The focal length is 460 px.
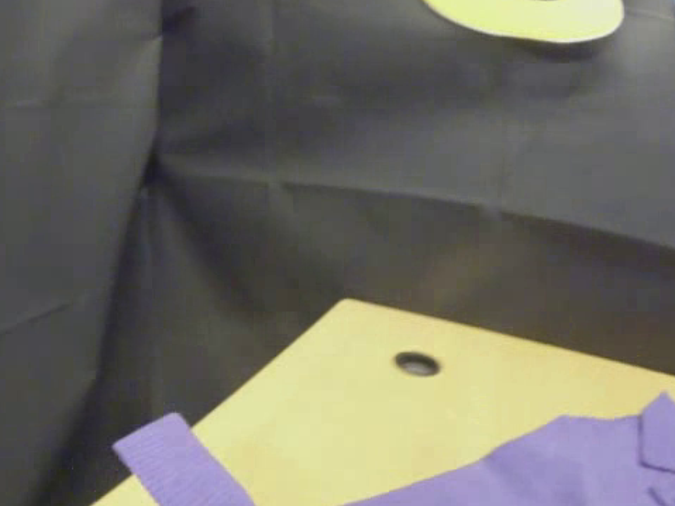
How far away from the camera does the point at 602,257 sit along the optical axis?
54.2 cm

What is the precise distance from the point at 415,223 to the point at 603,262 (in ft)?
0.917

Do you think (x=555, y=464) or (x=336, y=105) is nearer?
(x=555, y=464)

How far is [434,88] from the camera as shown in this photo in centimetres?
60.4

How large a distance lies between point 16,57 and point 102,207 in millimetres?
356

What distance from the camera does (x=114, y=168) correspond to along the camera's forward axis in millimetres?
749

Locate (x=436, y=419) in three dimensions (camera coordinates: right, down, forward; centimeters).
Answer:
(10.2, 17.7, 40.4)

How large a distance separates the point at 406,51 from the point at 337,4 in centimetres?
15.3

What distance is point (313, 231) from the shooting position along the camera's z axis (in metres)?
0.725

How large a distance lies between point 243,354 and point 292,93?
55.1 centimetres

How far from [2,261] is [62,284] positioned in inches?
5.17

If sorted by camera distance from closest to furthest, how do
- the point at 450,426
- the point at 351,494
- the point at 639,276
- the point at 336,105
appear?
1. the point at 351,494
2. the point at 450,426
3. the point at 639,276
4. the point at 336,105

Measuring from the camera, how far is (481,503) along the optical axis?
274 millimetres

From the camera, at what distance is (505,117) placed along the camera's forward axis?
1.873 feet

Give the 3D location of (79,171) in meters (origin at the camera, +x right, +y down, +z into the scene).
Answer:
(-0.427, -0.179, 0.673)

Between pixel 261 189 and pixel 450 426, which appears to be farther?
pixel 261 189

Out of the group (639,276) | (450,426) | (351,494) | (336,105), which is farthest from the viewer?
(336,105)

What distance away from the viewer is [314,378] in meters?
0.460

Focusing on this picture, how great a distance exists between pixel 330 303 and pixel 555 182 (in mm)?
414

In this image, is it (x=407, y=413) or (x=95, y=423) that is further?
(x=95, y=423)

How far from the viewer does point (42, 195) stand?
60.7cm

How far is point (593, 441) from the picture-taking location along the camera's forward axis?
335mm

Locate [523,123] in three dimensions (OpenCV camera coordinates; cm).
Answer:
(25.8, -20.9, 56.2)
